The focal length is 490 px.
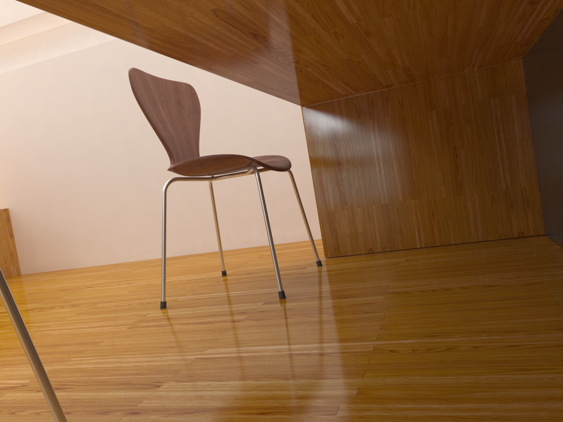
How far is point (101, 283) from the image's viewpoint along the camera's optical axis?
2.07 m

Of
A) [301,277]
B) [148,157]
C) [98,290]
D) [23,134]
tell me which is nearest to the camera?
[301,277]

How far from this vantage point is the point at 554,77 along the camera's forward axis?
3.78 feet

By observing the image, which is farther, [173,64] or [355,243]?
[173,64]

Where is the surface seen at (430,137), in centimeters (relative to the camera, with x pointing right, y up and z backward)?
(50, 25, -163)

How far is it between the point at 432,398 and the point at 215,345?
1.56 ft

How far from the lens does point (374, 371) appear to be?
717 mm

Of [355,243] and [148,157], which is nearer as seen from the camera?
[355,243]

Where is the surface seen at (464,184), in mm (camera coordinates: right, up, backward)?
(604, 86, -1606)

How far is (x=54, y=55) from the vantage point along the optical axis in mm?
3026

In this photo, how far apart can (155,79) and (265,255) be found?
3.02 ft

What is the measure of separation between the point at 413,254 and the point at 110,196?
182 centimetres

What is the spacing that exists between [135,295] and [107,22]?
3.75ft

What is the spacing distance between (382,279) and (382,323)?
381mm

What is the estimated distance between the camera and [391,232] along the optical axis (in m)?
1.70

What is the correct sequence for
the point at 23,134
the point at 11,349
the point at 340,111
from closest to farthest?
the point at 11,349, the point at 340,111, the point at 23,134

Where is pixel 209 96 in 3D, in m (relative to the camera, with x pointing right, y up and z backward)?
(-0.37, 0.58, -2.49)

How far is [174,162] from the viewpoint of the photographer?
1.46m

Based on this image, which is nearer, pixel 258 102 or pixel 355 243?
pixel 355 243

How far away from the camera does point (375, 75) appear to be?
1.39 metres

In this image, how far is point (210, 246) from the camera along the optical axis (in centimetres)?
257

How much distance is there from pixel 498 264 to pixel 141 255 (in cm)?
198

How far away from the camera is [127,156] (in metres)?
2.68
